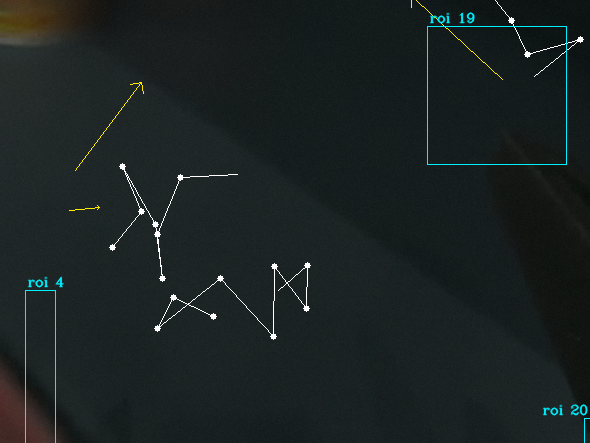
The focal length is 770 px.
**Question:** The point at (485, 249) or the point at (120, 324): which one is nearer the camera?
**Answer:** the point at (120, 324)

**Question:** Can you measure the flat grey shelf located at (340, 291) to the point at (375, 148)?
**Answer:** 3.1 inches

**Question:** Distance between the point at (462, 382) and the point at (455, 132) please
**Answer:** 4.8 inches

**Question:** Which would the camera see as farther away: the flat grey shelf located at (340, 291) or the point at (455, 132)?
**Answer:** the point at (455, 132)

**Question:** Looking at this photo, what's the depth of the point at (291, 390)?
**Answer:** 9.7 inches

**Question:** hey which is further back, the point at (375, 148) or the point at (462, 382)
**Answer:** the point at (375, 148)

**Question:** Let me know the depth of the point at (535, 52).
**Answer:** 15.2 inches

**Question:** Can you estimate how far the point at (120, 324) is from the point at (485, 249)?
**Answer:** 5.3 inches

